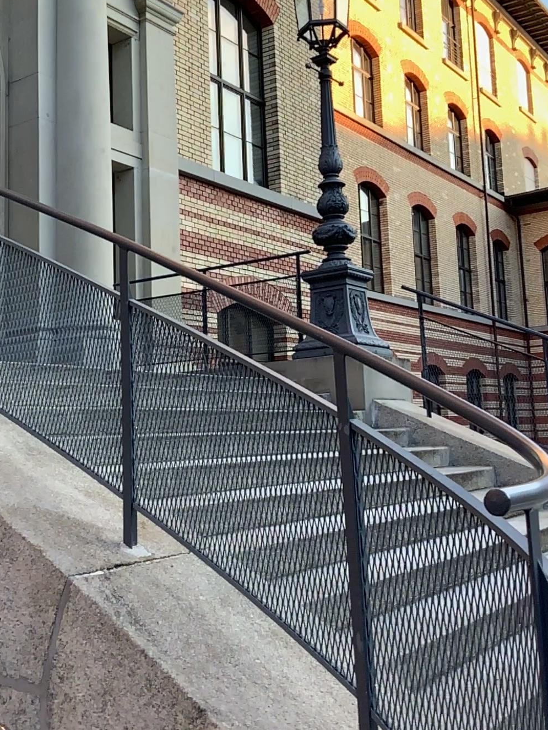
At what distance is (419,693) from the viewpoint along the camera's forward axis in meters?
1.96

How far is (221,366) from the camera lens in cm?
255

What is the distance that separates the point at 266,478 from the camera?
7.90 feet

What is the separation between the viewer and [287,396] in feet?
7.73

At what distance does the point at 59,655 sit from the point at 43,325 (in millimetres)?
1167

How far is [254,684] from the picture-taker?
2.25 metres

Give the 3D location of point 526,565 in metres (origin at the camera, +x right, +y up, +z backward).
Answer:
(0.37, -0.29, -1.30)

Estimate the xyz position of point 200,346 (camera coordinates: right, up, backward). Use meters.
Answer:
(-0.22, 0.06, -2.63)

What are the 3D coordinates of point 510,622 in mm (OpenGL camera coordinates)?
(440, -479, -1672)

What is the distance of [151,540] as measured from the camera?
2831 millimetres

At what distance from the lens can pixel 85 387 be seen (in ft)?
9.87

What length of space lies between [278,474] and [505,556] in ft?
2.61

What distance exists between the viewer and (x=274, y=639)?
2.43m

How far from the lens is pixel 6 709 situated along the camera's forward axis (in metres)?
2.71
